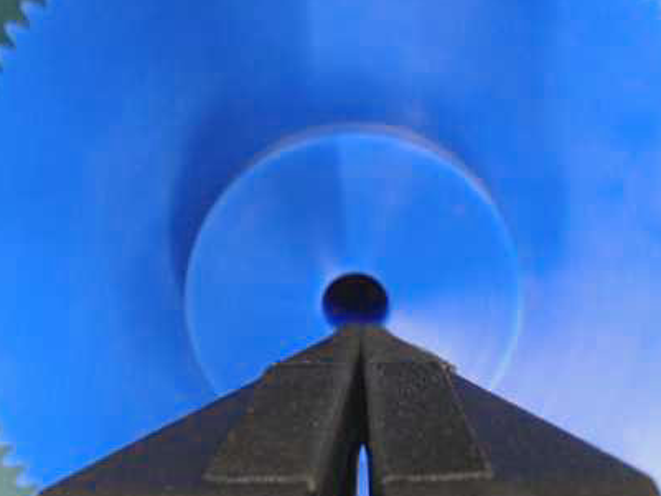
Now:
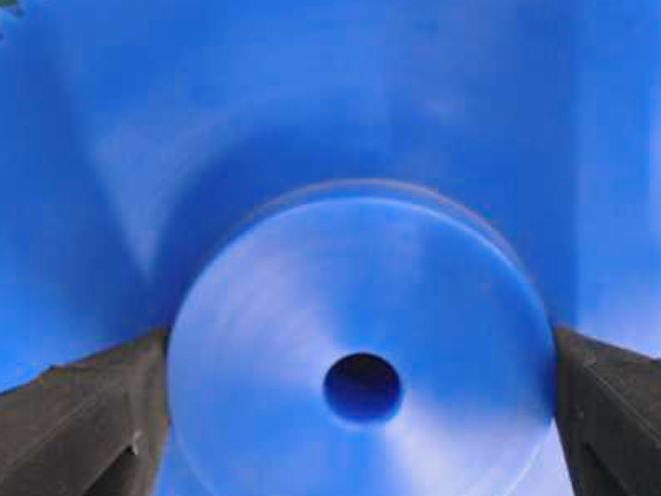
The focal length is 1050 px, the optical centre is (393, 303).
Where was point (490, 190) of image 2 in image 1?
[461, 131]
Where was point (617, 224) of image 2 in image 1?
[572, 161]
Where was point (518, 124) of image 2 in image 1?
[483, 74]
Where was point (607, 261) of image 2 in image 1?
[564, 193]
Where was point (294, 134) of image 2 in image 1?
[293, 85]
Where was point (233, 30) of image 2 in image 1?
out of view
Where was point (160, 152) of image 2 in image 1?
[179, 102]
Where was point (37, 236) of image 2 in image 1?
[74, 178]
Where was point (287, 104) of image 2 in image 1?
[287, 60]
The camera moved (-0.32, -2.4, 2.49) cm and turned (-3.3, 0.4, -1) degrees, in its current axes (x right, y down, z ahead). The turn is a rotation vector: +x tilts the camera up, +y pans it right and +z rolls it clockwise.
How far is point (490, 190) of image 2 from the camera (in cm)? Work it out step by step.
Match in image 1: (461, 131)
Lens distortion: small
Without the rotation = (461, 131) rotated by (3.3, -0.4, 1) degrees = (458, 70)
Parallax in y = 70 − 190 = -120 px
Pixels from centre = 70 − 303 = -233 px
Depth = (focal length × move down − pixels from centre × move ahead) / parallax = (1050 × (-2.4) − (-233) × 2.49) / (-120) = (-2520 − (-580.17)) / (-120) = -1939.83 / (-120) = 16.2 cm
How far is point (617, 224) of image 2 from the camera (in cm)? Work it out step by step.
Match in image 1: (572, 161)
Lens distortion: small
Without the rotation = (572, 161) rotated by (3.3, -0.4, 1) degrees = (569, 102)
Parallax in y = 102 − 224 = -122 px
Pixels from centre = 102 − 303 = -201 px
Depth = (focal length × move down − pixels from centre × move ahead) / parallax = (1050 × (-2.4) − (-201) × 2.49) / (-122) = (-2520 − (-500.49)) / (-122) = -2019.51 / (-122) = 16.6 cm
